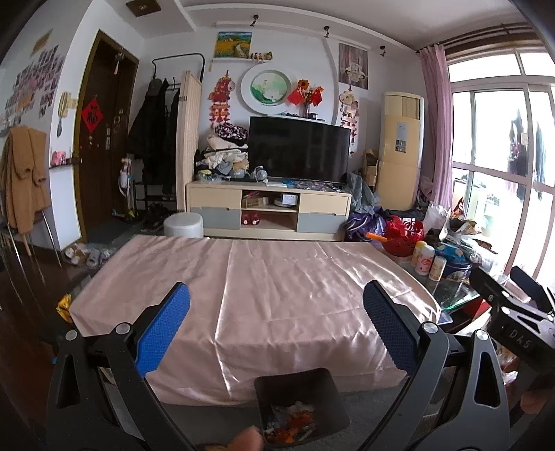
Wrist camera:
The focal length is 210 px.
Depth estimate for the red basket @ 404,232, please.
A. 1.6 ft
B. 1.0 ft
C. 2.6 ft
Answer: C
What distance is the white stool @ 183,224 from the camera at?
A. 4.6 ft
B. 8.2 ft
Answer: A
Depth estimate for the point at 330,108, please.
A. 6.9 ft
B. 4.8 ft
Answer: A
Which is nearer to the camera, would you say: the TV stand @ 269,208 or the dark square trash bin @ 302,399?
A. the TV stand
B. the dark square trash bin
Answer: B
Say the depth of the point at 438,333.
A. 0.1 ft
B. 0.2 ft
Answer: B
Which is closer: the point at 220,117, the point at 148,338?
A. the point at 148,338
B. the point at 220,117
Answer: A
As seen in the photo, which lies farther from the camera: the point at 309,172 or the point at 193,144?
A. the point at 193,144
B. the point at 309,172
Answer: B
